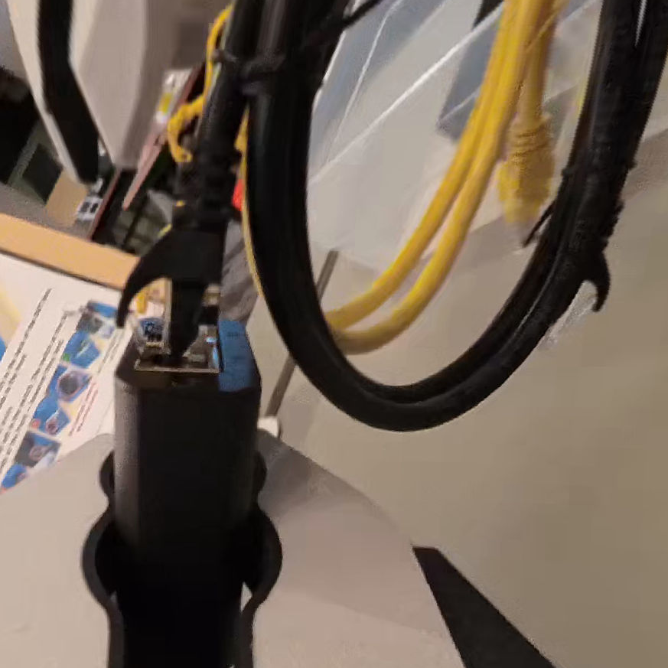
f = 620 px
In camera coordinates, pixel (493,301) has a depth of 0.384 meters.
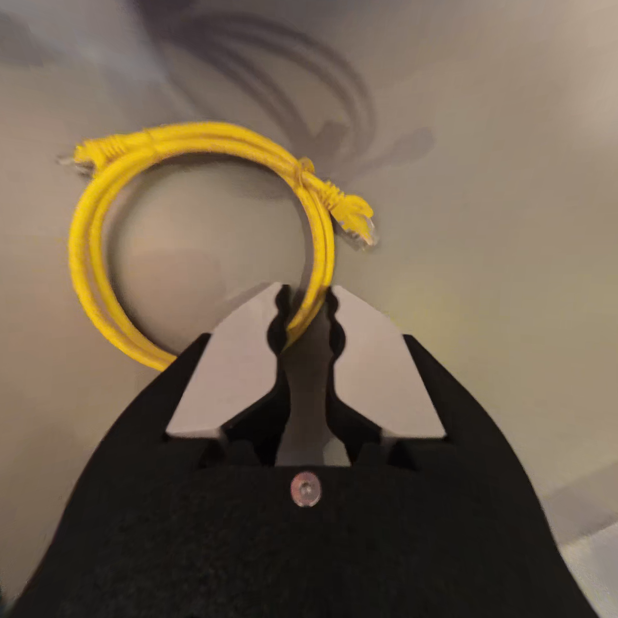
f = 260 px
In camera coordinates, pixel (509,415) has a depth of 0.151 meters.
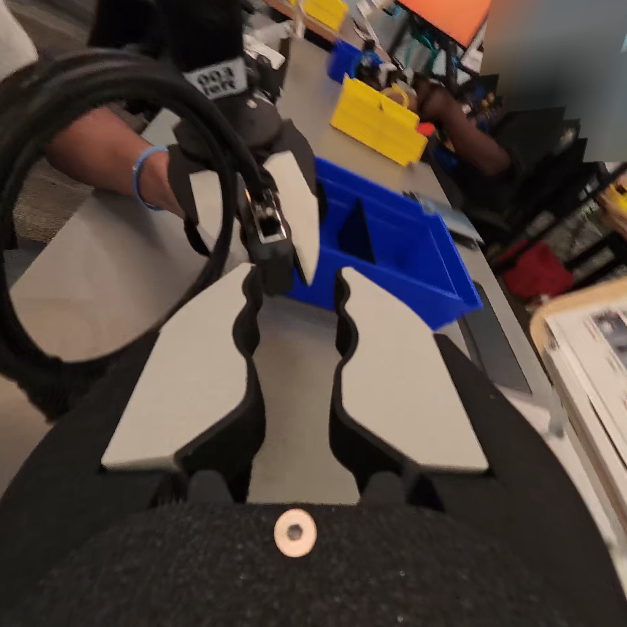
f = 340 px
In camera coordinates, pixel (204,211) has a depth of 0.200 meters.
